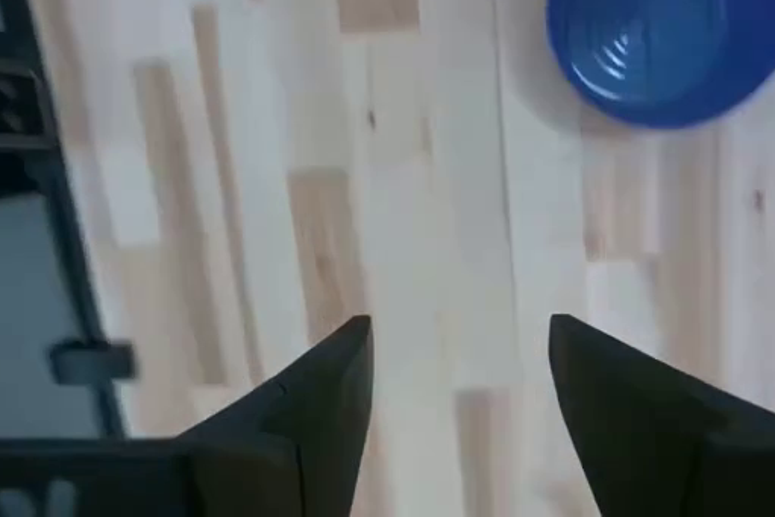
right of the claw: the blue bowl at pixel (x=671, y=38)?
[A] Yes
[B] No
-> A
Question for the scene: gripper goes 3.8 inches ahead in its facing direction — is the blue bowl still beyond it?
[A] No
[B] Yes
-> B
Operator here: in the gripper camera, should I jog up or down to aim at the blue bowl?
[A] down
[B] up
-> B
